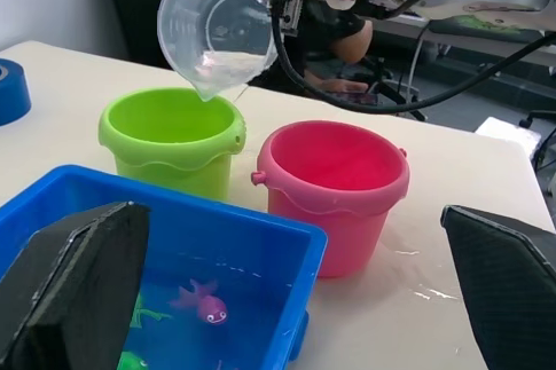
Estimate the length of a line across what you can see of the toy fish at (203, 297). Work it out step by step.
Physical size ~ 2.4 cm
Opposite edges: (197, 312), (212, 280)
Size in pixels = sqrt((212 - 197)**2 + (312 - 280)**2) = 35 px
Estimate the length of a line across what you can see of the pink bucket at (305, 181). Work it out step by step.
Physical size ~ 10.3 cm
Opposite edges: (259, 156), (383, 224)
Size in pixels = sqrt((383 - 259)**2 + (224 - 156)**2) = 141 px
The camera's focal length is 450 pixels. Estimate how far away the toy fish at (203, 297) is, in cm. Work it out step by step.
Distance from the camera = focal length * physical size / size in pixels = 450 * 2.4 / 35 = 30.9 cm
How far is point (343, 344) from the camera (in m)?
0.31
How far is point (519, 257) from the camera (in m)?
0.07
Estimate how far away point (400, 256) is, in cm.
39.5
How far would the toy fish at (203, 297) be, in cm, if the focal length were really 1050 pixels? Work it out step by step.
Distance from the camera = focal length * physical size / size in pixels = 1050 * 2.4 / 35 = 72.0 cm
